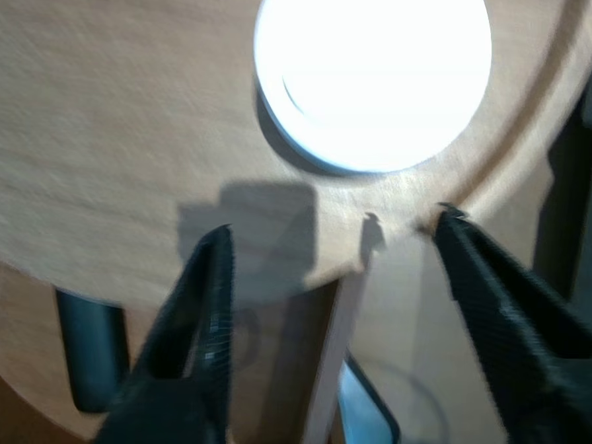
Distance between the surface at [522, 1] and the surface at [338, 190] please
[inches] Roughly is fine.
5in
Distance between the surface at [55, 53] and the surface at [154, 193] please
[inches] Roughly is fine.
3in
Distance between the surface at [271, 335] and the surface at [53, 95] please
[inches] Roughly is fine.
8in
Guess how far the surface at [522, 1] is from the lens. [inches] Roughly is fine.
8in
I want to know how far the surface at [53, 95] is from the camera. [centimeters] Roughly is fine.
21cm
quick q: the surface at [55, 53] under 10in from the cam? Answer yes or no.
Yes
